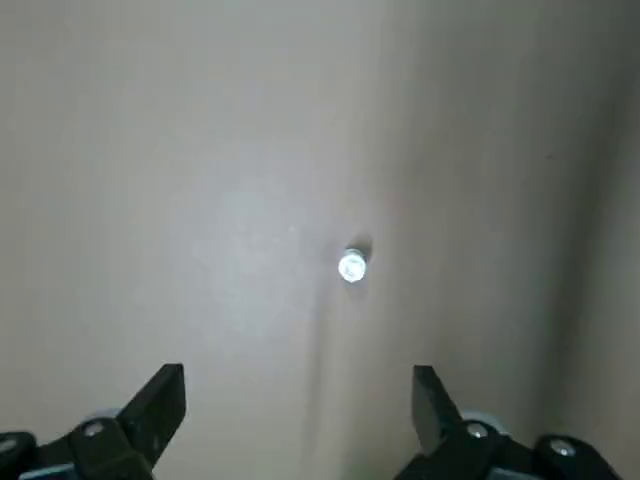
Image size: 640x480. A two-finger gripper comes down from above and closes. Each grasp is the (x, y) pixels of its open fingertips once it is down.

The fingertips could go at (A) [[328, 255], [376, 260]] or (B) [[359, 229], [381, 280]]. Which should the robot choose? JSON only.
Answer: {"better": "A", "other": "slips"}

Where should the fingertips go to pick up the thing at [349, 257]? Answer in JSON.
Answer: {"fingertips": [[333, 265], [372, 261]]}

